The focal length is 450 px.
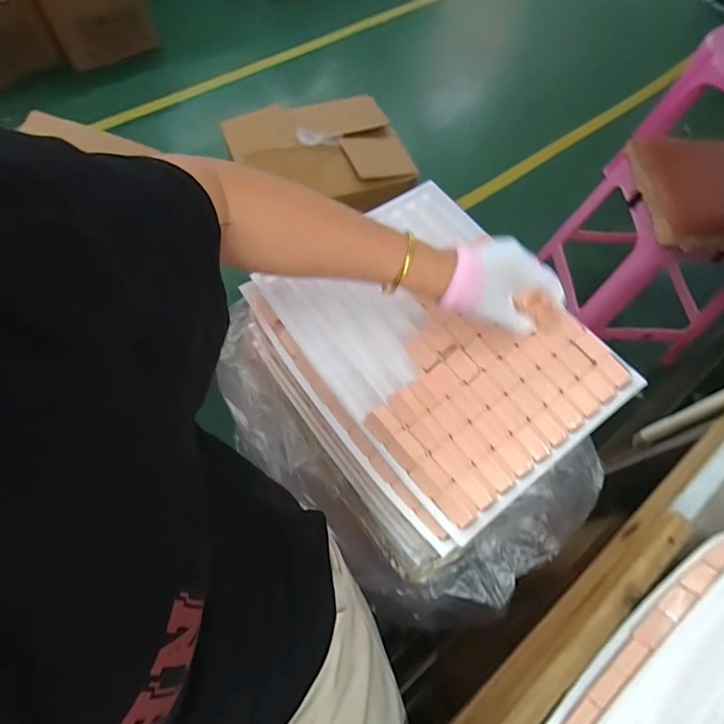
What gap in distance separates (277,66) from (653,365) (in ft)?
6.160

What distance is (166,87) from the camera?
206.4 cm

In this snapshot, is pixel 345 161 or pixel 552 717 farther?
pixel 345 161

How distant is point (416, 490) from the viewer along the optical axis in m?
0.473

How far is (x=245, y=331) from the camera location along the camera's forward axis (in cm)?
72.5

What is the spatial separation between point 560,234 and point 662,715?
1.182 m

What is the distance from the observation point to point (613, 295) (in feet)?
3.401

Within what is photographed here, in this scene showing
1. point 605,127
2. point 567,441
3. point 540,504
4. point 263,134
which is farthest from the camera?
point 605,127

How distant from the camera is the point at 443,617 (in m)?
0.625

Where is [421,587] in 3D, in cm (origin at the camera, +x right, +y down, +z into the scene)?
(7.6, 28.9, 58.3)

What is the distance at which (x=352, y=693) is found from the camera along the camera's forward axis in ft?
1.401

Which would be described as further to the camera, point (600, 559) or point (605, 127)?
point (605, 127)

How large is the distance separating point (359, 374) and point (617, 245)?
1115 mm

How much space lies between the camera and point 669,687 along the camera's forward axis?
1.095ft

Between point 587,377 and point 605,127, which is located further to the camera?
point 605,127

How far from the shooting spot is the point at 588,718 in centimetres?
33.0

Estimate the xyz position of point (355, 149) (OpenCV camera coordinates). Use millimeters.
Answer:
(-18, -554, 1184)

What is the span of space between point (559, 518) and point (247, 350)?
505mm

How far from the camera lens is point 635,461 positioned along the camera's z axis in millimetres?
729

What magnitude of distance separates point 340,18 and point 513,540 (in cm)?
273.0

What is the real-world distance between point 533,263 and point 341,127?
941 millimetres

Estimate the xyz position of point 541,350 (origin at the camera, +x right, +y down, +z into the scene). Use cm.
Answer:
(21.6, -1.4, 54.8)

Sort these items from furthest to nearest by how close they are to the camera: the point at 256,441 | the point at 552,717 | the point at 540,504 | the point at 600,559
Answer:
the point at 256,441
the point at 540,504
the point at 600,559
the point at 552,717
